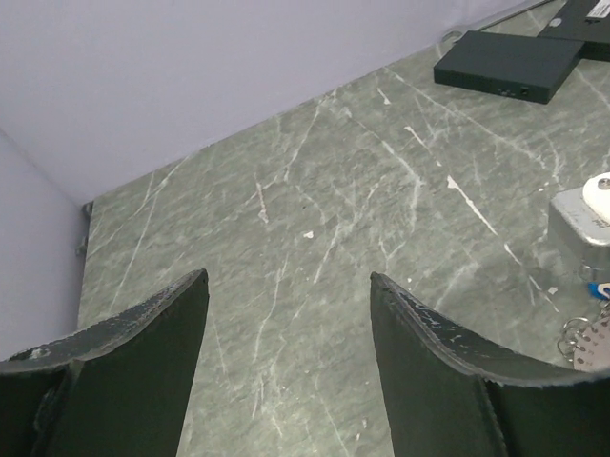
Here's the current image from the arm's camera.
Question: quick q: the spot at pixel (264, 52) under 90 cm from the cam? Yes or no?
Answer: Yes.

Question: What distance is the spot at pixel (223, 144) from the camera at?
Answer: 67.6 cm.

Question: Checking: how far is the spot at pixel (126, 113) from the spot at pixel (311, 367)?
Answer: 47.6 cm.

Question: In this photo, does the spot at pixel (311, 367) lie less than 59 cm from the point the shot was taken from? Yes or no?
Answer: Yes.

Question: what depth is the spot at pixel (91, 277) at
Answer: 57.9 cm.

Question: I want the depth gap: how far behind the spot at pixel (309, 284) is the spot at pixel (126, 113)?
Answer: 17.1 cm.

Question: Find the distance between the spot at pixel (240, 148) and the spot at pixel (264, 52).
Answer: 14.6 cm.

